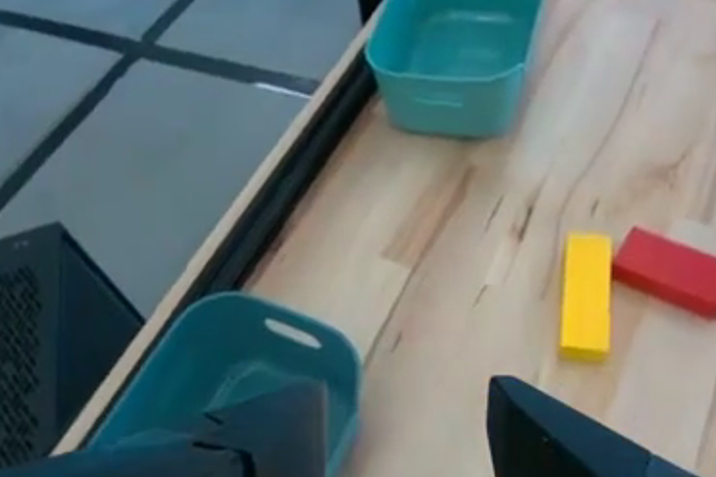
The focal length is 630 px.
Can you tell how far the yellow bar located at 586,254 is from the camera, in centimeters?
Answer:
Roughly 35.4 centimeters
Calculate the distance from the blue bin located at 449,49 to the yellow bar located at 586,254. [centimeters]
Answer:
Roughly 22.2 centimeters
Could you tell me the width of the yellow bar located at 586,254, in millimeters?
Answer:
Roughly 24 millimeters
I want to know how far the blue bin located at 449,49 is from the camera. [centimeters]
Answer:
Roughly 48.5 centimeters
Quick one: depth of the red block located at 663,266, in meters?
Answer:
Roughly 0.343 meters
